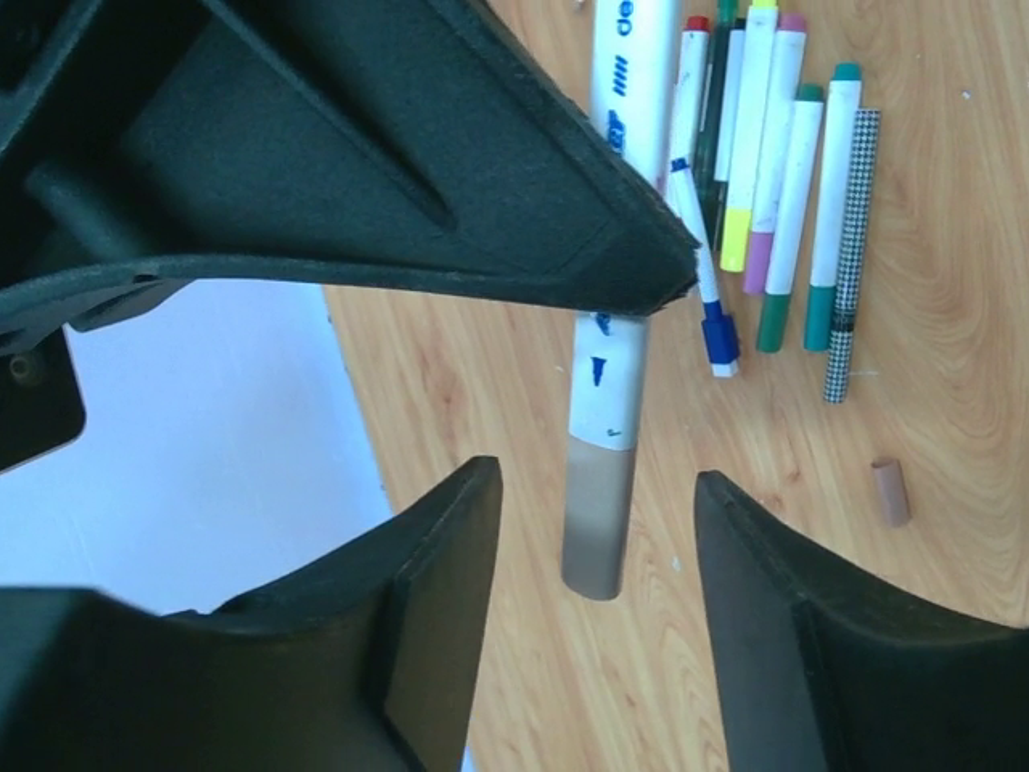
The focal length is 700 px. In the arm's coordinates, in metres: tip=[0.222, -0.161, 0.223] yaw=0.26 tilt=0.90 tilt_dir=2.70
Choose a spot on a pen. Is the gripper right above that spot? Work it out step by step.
Pen: pixel (592, 521)
Where the gripper would land: (944, 322)
Gap right in the picture ≈ 0.019 m (measured parallel to the ground, though from here the point appears left of the landing spot)
Gap up in the picture ≈ 0.005 m (measured parallel to the ground, though from here the point appears below the landing spot)
Picture right, in the arm's axes = (cos(yaw), sin(yaw)) = (cos(0.26), sin(0.26)) = (0.966, 0.257)
Picture up, in the arm's axes = (-sin(yaw), cos(yaw)) = (-0.257, 0.966)
Move = gap right × picture right + gap up × picture up = 0.019 × (0.966, 0.257) + 0.005 × (-0.257, 0.966) = (0.017, 0.010) m
Goal = tip + move = (0.222, -0.161) + (0.017, 0.010) = (0.239, -0.151) m
Length of the move = √(0.017² + 0.010²) = 0.01972 m
Lined up (within 0.02 m)? 0.01972 < 0.02, so yes
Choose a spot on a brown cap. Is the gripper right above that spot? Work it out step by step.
Brown cap: pixel (889, 483)
Where the gripper would land: (944, 322)
Gap right in the picture ≈ -0.009 m
Gap up in the picture ≈ -0.077 m
Picture right, in the arm's axes = (cos(yaw), sin(yaw)) = (cos(0.26), sin(0.26)) = (0.966, 0.257)
Picture up, in the arm's axes = (-sin(yaw), cos(yaw)) = (-0.257, 0.966)
Move = gap right × picture right + gap up × picture up = -0.009 × (0.966, 0.257) + (-0.077) × (-0.257, 0.966) = (0.011, -0.077) m
Goal = tip + move = (0.222, -0.161) + (0.011, -0.077) = (0.233, -0.238) m
Length of the move = √(0.011² + (-0.077)²) = 0.078 m
Lined up (within 0.02 m)? 0.078 ≥ 0.02, so no
